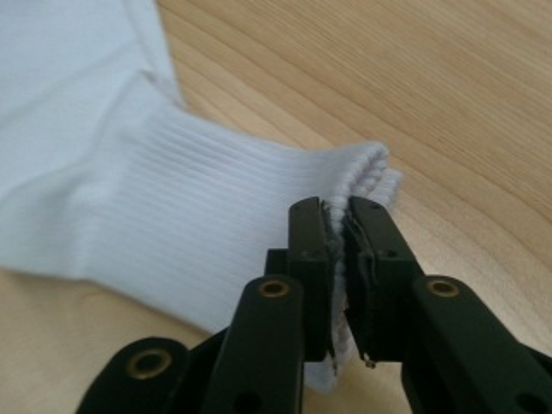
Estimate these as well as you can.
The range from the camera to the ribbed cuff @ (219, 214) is 0.143 m.
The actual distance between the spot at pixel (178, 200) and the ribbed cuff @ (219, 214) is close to 0.019 m.
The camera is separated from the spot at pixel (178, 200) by 0.150 m.
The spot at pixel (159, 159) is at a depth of 0.161 m.
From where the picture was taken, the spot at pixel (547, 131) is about 0.147 m away.
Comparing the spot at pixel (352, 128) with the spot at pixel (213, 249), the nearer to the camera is the spot at pixel (213, 249).
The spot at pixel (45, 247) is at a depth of 0.150 m.
